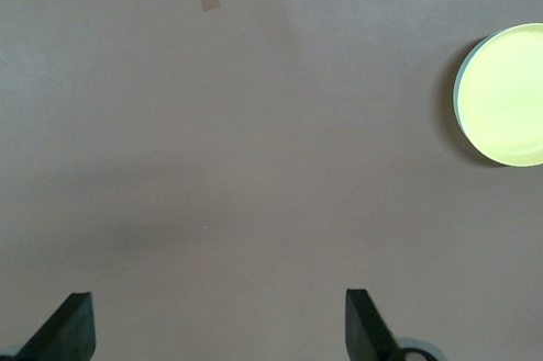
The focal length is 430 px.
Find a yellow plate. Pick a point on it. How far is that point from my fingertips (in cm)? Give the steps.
Where the fingertips would meet: at (221, 298), depth ~ 16.4 cm
Yellow plate: at (524, 94), depth ~ 57.9 cm
Forward = object depth - fingertip depth = 57.9 - 16.4 = 41.5 cm
Right of the fingertips ~ 38.9 cm
Down from the fingertips ~ -12.1 cm
Total distance = sqrt(forward**2 + right**2 + down**2) = sqrt(41.5**2 + 38.9**2 + (-12.1)**2) = 58.2 cm
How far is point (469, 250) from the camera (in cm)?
61.8
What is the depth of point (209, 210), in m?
0.611
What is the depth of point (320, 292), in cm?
62.9
